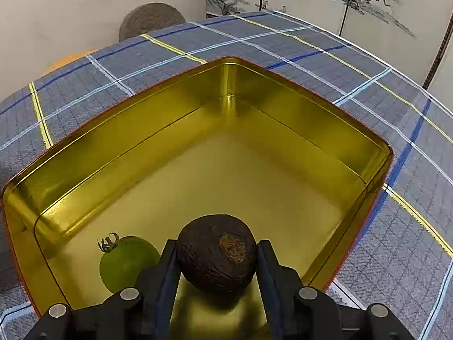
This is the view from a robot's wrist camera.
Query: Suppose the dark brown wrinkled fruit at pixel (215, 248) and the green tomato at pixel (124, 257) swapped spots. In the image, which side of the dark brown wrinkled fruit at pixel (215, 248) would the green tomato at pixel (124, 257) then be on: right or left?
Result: right
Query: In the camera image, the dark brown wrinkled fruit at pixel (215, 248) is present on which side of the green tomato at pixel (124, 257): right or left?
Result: right
